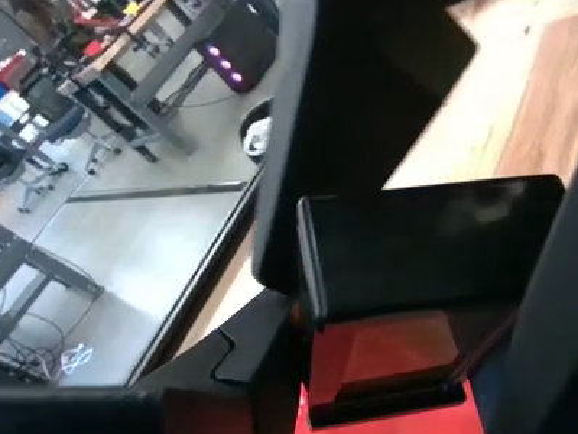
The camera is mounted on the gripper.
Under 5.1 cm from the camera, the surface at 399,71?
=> No.
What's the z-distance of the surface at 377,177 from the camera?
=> Roughly 9.4 cm.
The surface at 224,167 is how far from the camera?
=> Roughly 302.7 cm.
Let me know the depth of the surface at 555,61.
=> Roughly 33.9 cm.
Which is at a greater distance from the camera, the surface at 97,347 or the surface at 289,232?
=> The surface at 97,347.
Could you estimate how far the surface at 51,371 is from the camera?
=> Roughly 259.8 cm.
